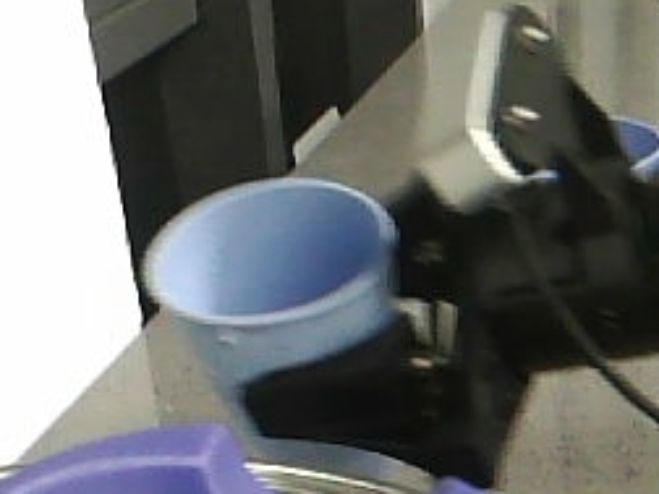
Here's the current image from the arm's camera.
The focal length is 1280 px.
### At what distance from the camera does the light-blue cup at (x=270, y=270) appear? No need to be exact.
The depth is 48 centimeters.

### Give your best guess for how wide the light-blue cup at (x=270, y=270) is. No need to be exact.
The light-blue cup at (x=270, y=270): about 8 centimeters.

